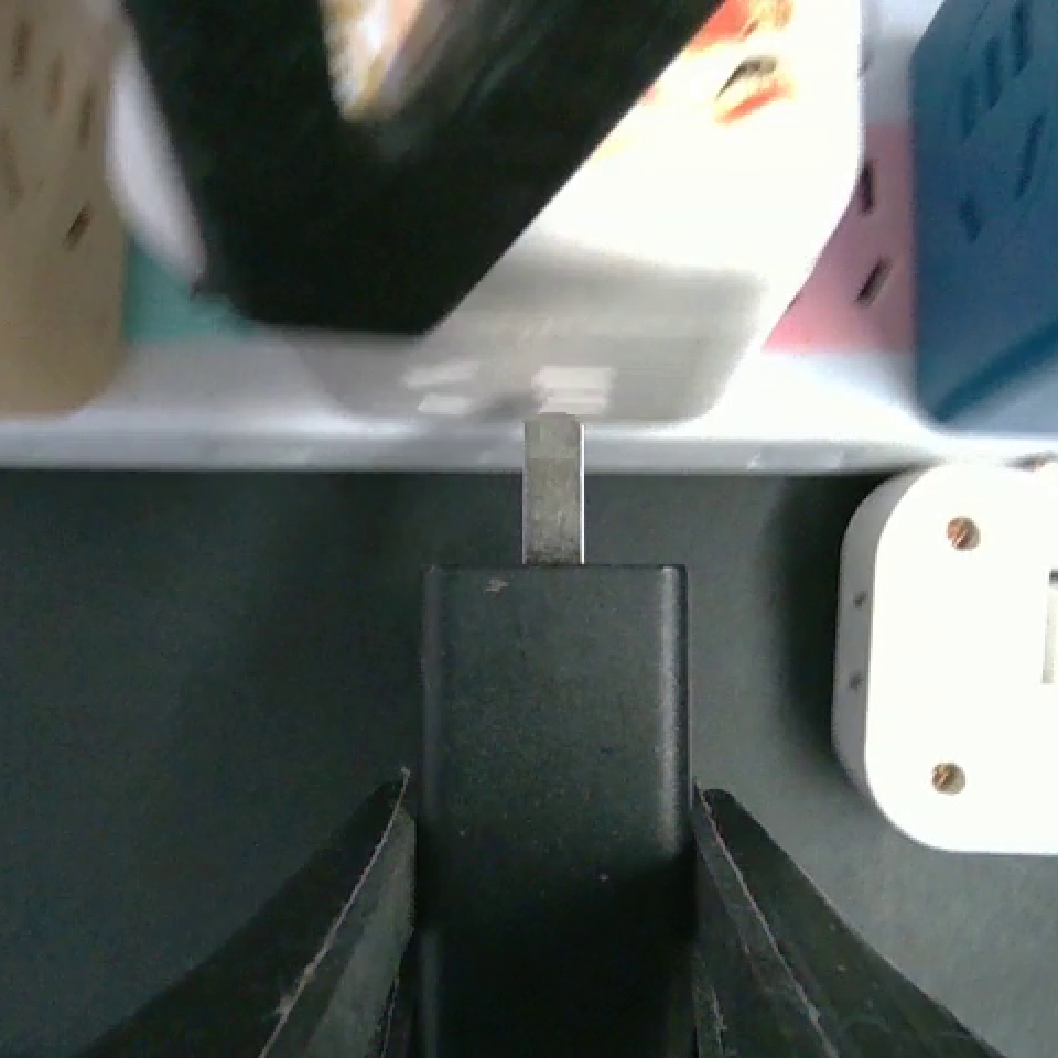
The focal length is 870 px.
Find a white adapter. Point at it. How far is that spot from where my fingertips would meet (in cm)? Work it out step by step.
Where the fingertips would meet: at (556, 834), depth ~ 9.6 cm
White adapter: at (1045, 682), depth ~ 12.6 cm
Forward = object depth - fingertip depth = 12.6 - 9.6 = 3.0 cm
Right of the fingertips ~ 7.2 cm
Down from the fingertips ~ -1.1 cm
Straight-line distance = sqrt(forward**2 + right**2 + down**2) = sqrt(3.0**2 + 7.2**2 + (-1.1)**2) = 7.9 cm
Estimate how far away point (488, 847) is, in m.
0.078
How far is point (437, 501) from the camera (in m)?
0.147
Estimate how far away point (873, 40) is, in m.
0.125
